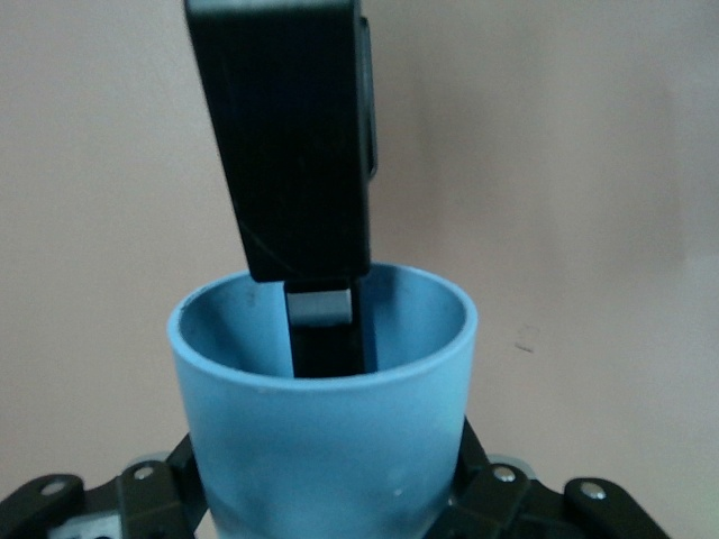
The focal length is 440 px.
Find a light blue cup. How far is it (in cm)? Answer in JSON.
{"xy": [348, 457], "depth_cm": 9.7}
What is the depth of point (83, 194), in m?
0.38
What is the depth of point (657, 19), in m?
0.41
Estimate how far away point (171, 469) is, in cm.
11.4
